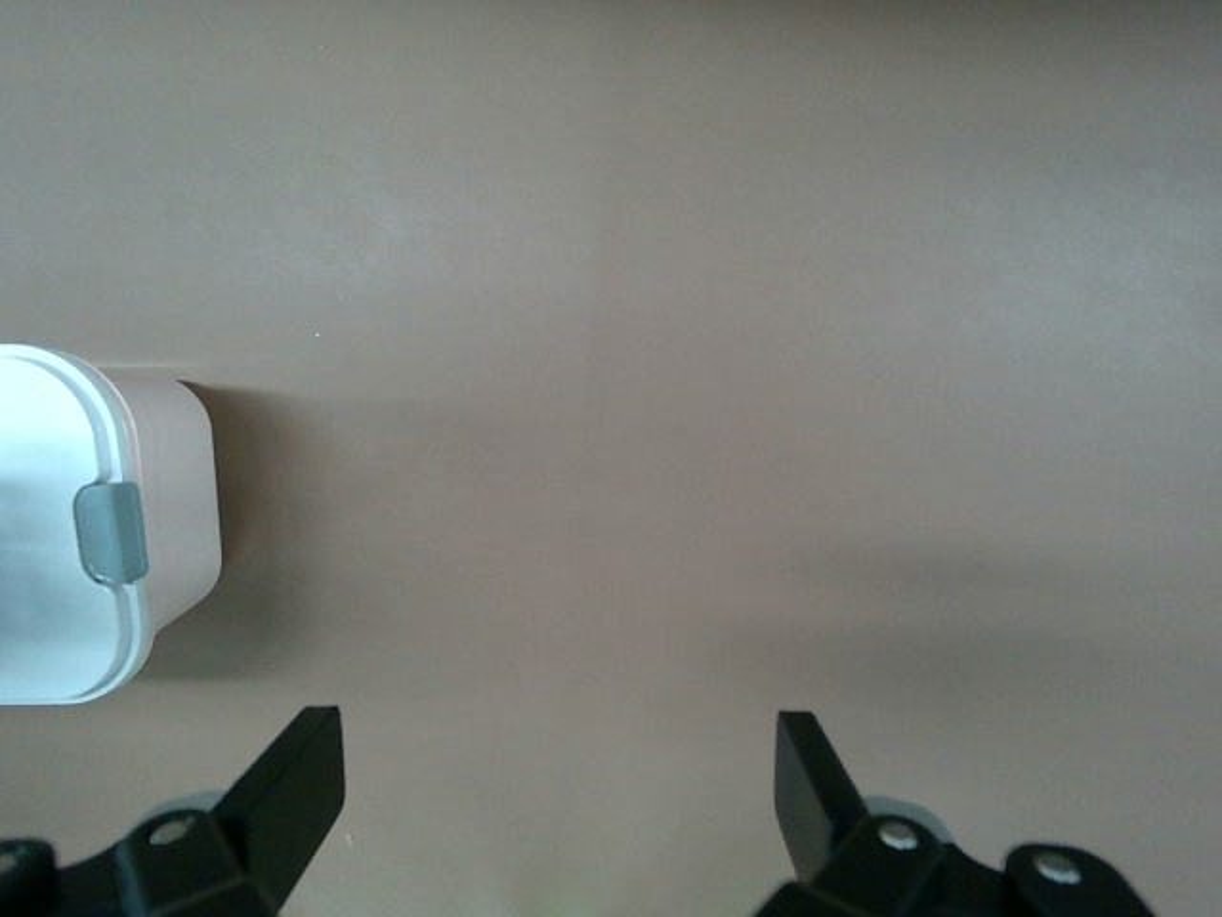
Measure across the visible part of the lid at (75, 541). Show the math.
Actual size ≈ 22.2 cm
Endpoints: (75, 360), (75, 702)
Size in pixels = 702 - 360 = 342 px
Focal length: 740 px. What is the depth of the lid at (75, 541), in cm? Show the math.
Depth = focal length × actual size / size in pixels = 740 × 22.2 / 342 = 48.0 cm
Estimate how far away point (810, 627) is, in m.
0.614
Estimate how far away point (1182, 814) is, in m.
0.623
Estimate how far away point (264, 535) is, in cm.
62.1
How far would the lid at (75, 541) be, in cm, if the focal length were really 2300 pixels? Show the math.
Depth = focal length × actual size / size in pixels = 2300 × 22.2 / 342 = 149.3 cm
